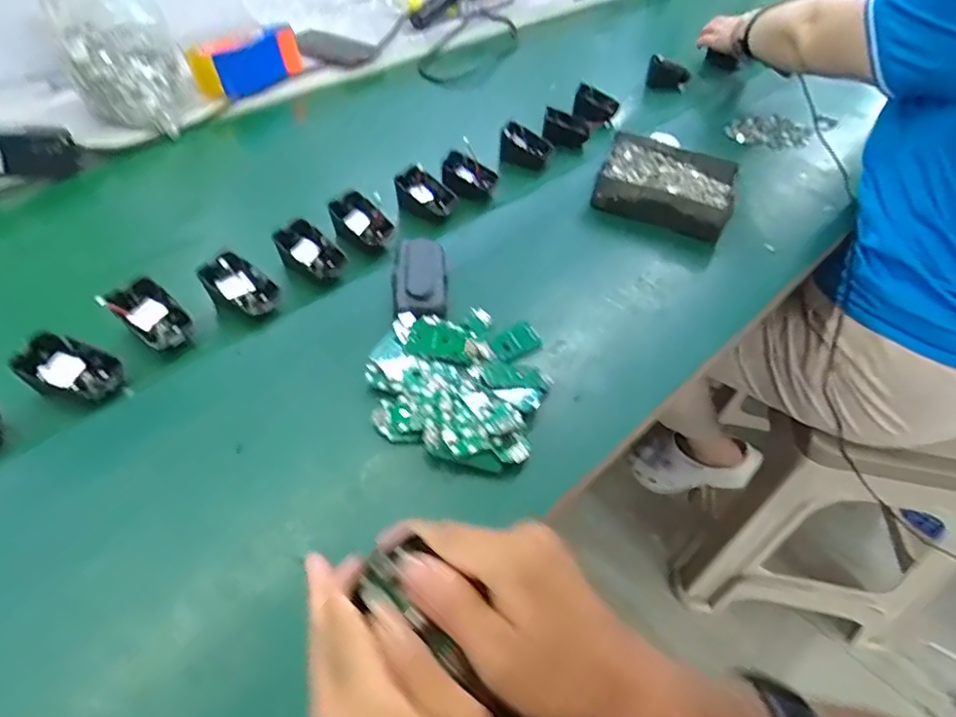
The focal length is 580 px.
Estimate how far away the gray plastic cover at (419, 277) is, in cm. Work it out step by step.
Edge pixels: (419, 237), (419, 316)
Actual span ~ 7.6 cm
Span in pixels = 316 - 237 = 79 px
Distance = focal length * actual span / span in pixels = 580 * 7.6 / 79 = 55.8 cm
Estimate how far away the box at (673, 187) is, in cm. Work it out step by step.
Edge pixels: (601, 166), (734, 205)
Actual span ~ 16.8 cm
Span in pixels = sqrt((734 - 601)**2 + (205 - 166)**2) = 139 px
Distance = focal length * actual span / span in pixels = 580 * 16.8 / 139 = 70.1 cm
